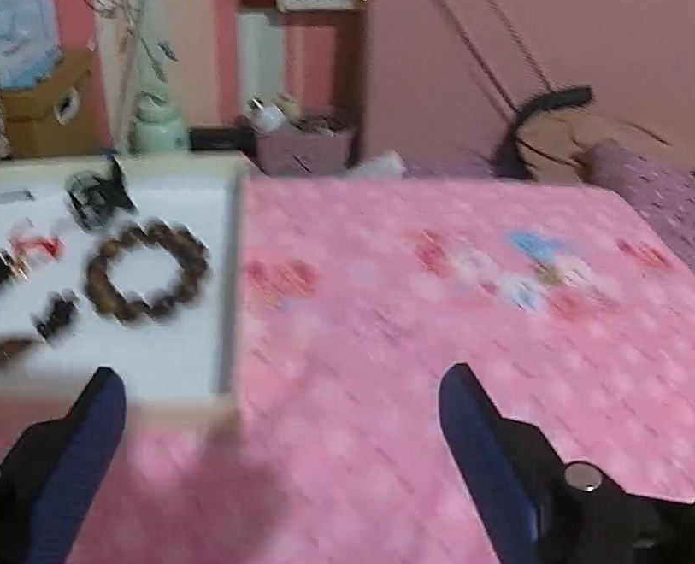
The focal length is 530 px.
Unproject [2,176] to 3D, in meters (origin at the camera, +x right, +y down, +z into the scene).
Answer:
(-0.304, -0.089, 0.389)

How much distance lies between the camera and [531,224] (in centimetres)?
43.0

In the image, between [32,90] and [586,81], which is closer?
[32,90]

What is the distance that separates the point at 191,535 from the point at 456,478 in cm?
13.5

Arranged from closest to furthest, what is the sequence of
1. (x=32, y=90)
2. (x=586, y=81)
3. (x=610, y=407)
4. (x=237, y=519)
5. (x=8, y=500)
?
(x=8, y=500) → (x=237, y=519) → (x=610, y=407) → (x=32, y=90) → (x=586, y=81)

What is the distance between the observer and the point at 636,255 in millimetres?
413

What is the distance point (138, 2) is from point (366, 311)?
2.798 feet

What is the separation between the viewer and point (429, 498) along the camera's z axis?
0.25 metres

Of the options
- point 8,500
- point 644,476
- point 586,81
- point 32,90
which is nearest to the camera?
point 8,500

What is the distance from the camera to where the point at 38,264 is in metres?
0.35

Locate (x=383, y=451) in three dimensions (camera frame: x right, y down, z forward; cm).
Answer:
(2.0, 8.9, 26.9)

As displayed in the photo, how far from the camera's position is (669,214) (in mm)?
726

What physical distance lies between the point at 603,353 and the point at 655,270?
0.13 metres

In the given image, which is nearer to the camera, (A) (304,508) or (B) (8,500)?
(B) (8,500)

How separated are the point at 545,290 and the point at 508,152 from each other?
2.251 ft

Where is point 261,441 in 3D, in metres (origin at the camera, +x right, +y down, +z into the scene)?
(-0.044, 0.085, 0.269)

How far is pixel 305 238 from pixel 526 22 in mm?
763

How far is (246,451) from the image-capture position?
0.863 ft

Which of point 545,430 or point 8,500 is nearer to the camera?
point 8,500

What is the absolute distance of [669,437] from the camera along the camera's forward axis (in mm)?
276

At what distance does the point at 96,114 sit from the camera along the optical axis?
3.192 ft

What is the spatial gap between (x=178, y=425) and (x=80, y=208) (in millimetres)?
214

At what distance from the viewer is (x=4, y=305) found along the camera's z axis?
1.026 feet
